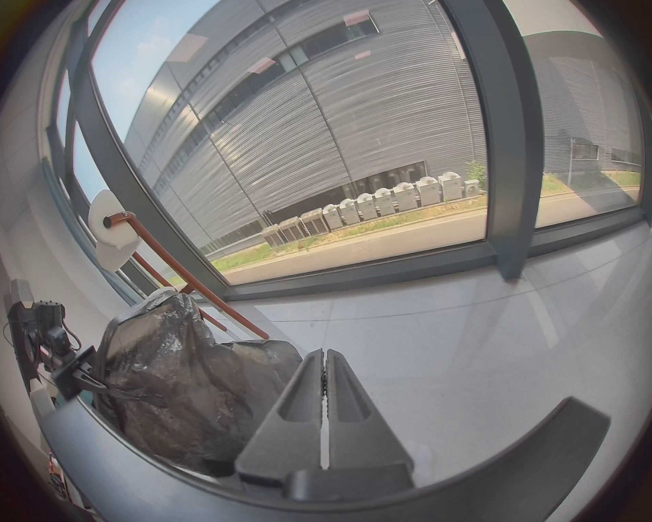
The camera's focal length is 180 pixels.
1. Tell me the distance between the camera and the point at <313, 218>. (Unit: meters) Roughly is fine.
Approx. 0.66 metres.
2. Tell me the distance between the camera and the point at <230, 201>. (Unit: meters) Roughly is fine.
Approx. 0.69 metres.
3. Tell me the distance between the camera and the point at <434, 279>. (Unit: meters) Roughly is fine.
Approx. 0.59 metres.
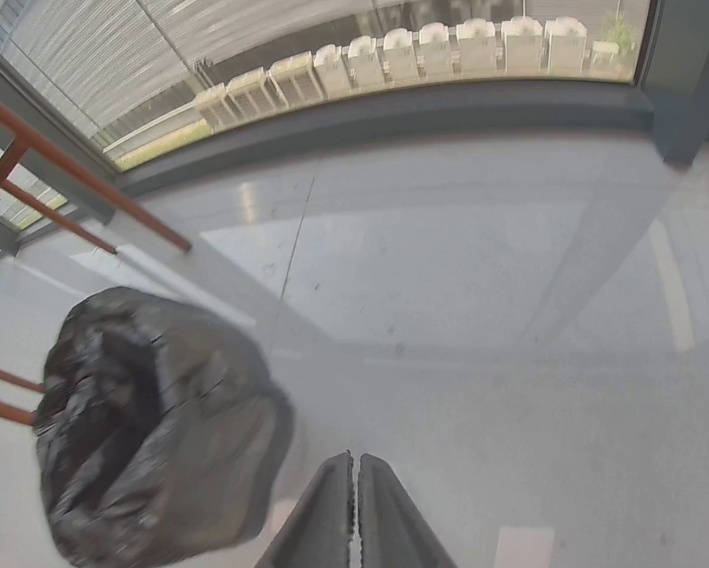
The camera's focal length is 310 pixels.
4. Tell me the distance between the camera and the point at <592, 347>. (Unit: meters) Roughly is fine.
Approx. 0.31 metres.
5. Tell me the distance between the camera and the point at <259, 195>. (Unit: meters) Roughly is fine.
Approx. 0.63 metres.
6. Tell me the distance between the camera and the point at <133, 156>. (Unit: meters) Roughly is fine.
Approx. 0.82 metres.
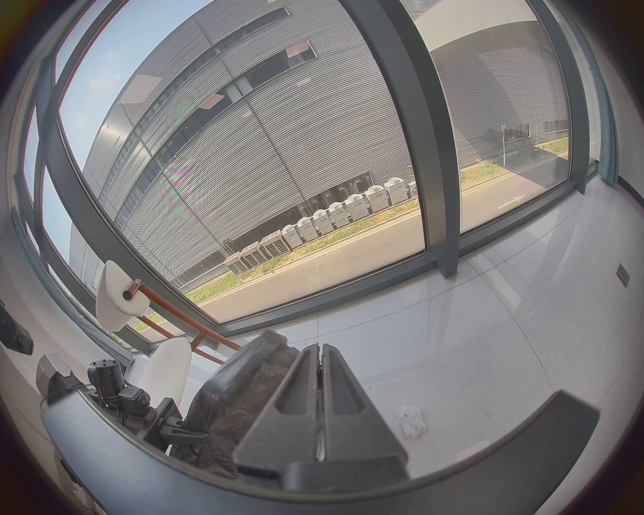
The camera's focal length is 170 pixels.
7. Tell me the distance between the camera and the point at <229, 319>. (Unit: meters) Roughly is fine.
Approx. 1.08 metres.
8. Tell me the distance between the camera and the point at <394, 250>. (Unit: meters) Roughly is fine.
Approx. 0.80 metres.
9. Tell me the distance between the camera and the point at <171, 166>. (Unit: meters) Roughly is fine.
Approx. 0.51 metres.
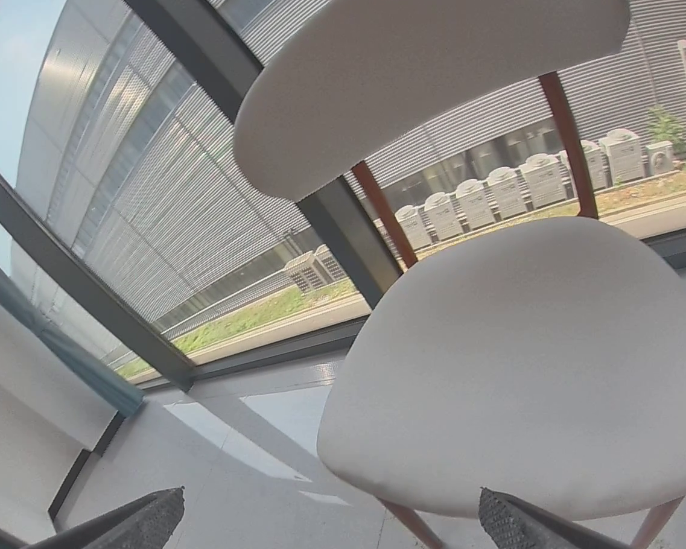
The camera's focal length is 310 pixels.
10. Tell me the distance between the camera and the point at <185, 417>. (Unit: meters) Roughly is fine.
Approx. 1.46 metres.
11. Tell me the distance between the camera and the point at <414, 414>. (Unit: meters) Roughly is fine.
Approx. 0.27 metres.
12. Tell me the distance between the camera and the point at <466, 495>. (Unit: meters) Roughly is fine.
Approx. 0.19 metres.
